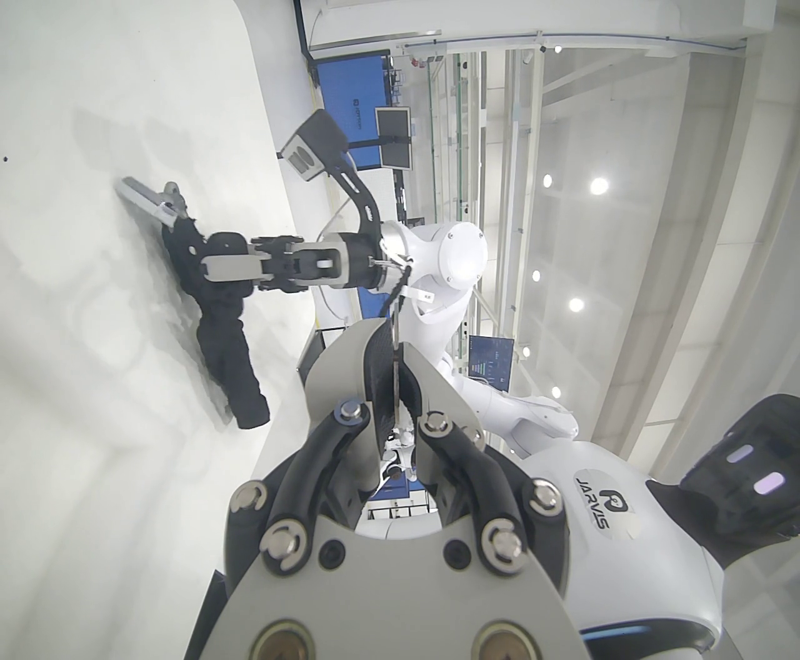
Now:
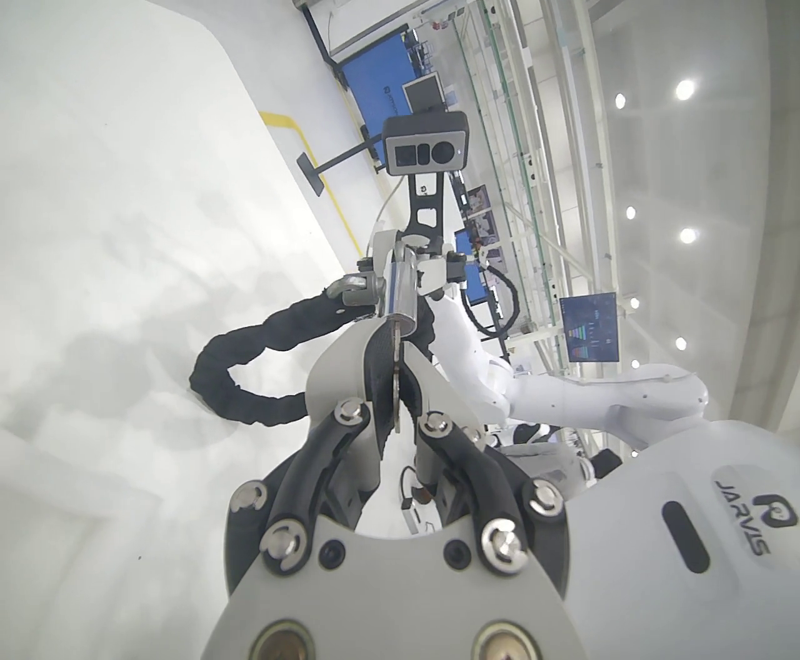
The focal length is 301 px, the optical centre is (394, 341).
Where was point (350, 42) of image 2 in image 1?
[331, 45]
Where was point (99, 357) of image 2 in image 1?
[119, 300]
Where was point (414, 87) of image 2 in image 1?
[386, 113]
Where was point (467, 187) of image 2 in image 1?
[408, 215]
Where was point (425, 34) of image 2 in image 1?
[401, 64]
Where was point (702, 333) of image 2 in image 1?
[573, 386]
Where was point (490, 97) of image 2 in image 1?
[445, 141]
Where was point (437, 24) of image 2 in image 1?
[416, 61]
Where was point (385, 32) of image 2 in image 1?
[367, 49]
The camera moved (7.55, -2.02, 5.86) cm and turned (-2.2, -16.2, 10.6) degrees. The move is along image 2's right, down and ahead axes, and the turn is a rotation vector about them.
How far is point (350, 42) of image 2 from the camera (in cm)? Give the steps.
Match in image 1: (331, 45)
Lens distortion: too large to triangulate
Estimated depth ≈ 327.2 cm
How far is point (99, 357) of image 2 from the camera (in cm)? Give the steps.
Match in image 1: (119, 300)
Lens distortion: too large to triangulate
Estimated depth ≈ 21.2 cm
